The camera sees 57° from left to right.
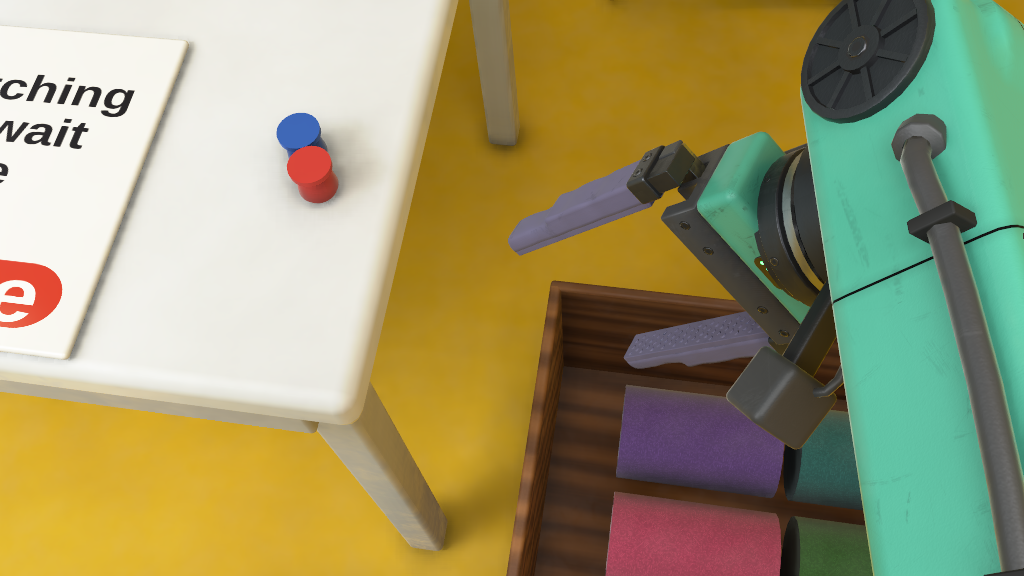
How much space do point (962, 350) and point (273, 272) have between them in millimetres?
587

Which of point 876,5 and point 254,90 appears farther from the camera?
point 254,90

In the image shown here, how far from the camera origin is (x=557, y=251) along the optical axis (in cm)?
154.8

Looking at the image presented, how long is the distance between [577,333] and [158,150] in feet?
2.270

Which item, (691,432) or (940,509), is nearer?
(940,509)

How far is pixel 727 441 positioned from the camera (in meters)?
1.053

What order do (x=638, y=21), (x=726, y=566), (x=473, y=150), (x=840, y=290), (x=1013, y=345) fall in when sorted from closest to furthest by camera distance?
(x=1013, y=345), (x=840, y=290), (x=726, y=566), (x=473, y=150), (x=638, y=21)

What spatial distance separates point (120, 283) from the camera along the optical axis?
0.719 m

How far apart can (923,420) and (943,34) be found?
98mm

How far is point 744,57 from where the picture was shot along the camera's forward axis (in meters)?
1.700

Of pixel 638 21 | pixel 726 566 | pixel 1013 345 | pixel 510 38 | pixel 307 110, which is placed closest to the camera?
pixel 1013 345

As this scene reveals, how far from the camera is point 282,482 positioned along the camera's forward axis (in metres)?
1.404

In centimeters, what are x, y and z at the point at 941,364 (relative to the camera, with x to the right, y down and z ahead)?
(9.6, 1.7, 20.9)

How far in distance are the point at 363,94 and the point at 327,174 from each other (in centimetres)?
10.6

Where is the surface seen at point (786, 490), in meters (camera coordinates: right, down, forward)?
(0.324, 0.239, 1.108)

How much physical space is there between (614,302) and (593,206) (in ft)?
2.645

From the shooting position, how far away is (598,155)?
162.6 cm

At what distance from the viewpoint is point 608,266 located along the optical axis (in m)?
1.530

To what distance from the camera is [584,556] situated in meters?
1.315

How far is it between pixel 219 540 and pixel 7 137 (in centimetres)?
77.1

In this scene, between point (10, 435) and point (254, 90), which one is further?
point (10, 435)

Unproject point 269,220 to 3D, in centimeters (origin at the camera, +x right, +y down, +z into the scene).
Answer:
(-19.0, -5.3, 73.6)

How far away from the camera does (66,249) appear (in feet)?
2.383
